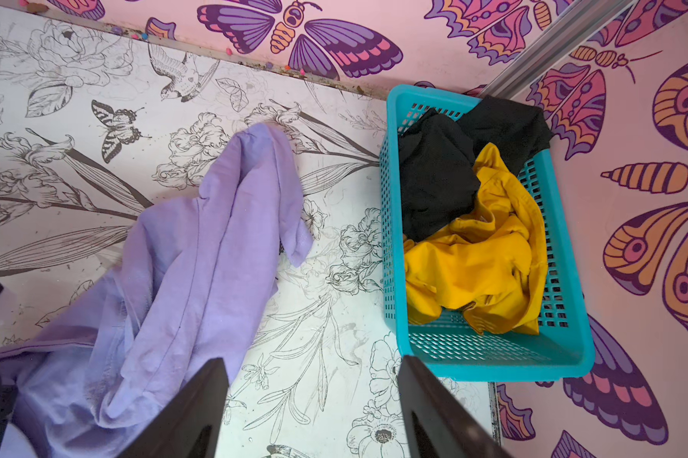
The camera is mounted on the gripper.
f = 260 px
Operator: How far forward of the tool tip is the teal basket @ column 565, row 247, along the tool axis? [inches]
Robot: 9.5 inches
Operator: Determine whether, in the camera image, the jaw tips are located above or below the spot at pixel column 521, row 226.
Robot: below
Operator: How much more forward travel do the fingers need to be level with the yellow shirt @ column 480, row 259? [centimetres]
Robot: 20.3 centimetres
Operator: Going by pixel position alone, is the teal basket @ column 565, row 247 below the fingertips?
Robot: no
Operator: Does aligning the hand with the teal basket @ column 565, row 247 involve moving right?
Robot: yes
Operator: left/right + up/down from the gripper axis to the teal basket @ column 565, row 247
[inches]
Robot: right: 13.4 inches, then down: 3.6 inches
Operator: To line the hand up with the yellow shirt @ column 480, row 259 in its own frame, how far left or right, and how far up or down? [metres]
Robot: right: 0.202 metres, then down: 0.086 metres
